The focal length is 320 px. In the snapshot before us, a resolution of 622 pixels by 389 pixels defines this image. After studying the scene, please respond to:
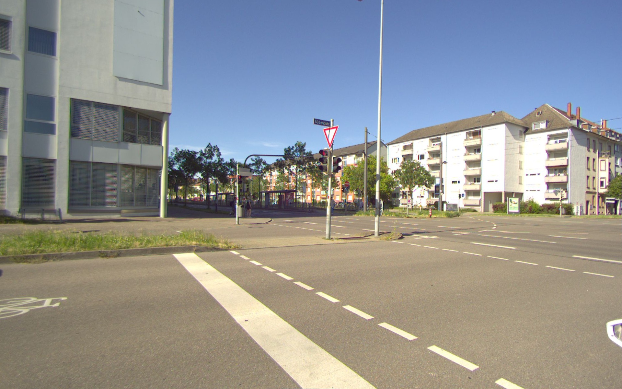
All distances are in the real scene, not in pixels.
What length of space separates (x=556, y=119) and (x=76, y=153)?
6686 cm

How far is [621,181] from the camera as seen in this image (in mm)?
50944

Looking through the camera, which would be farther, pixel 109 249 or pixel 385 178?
pixel 385 178

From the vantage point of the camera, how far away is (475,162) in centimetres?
5963

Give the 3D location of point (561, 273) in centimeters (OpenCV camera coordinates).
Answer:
(512, 151, 658)

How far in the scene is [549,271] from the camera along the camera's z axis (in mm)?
6744

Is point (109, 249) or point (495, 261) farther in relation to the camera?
point (495, 261)

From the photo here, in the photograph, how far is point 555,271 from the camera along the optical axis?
6.76 m

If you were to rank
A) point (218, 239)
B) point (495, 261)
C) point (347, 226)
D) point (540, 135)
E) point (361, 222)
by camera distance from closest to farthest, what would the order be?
point (495, 261), point (218, 239), point (347, 226), point (361, 222), point (540, 135)

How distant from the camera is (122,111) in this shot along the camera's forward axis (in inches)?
898

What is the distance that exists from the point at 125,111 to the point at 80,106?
3.80 m

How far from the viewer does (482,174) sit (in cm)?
5718

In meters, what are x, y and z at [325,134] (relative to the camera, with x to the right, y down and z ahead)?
(0.43, -2.25, 11.91)

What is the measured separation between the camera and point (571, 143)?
53640 millimetres

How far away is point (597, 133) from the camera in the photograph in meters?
58.8

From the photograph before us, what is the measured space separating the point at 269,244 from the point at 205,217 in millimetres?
13741

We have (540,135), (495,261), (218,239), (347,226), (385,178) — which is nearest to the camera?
(495,261)

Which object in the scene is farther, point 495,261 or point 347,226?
point 347,226

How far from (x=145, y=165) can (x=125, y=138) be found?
8.13 ft

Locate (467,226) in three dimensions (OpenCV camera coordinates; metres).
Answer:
(8.61, 1.58, 17.84)

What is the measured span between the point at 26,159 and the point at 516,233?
25.5 m

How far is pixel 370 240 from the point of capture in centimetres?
1110

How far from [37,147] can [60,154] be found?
107 cm
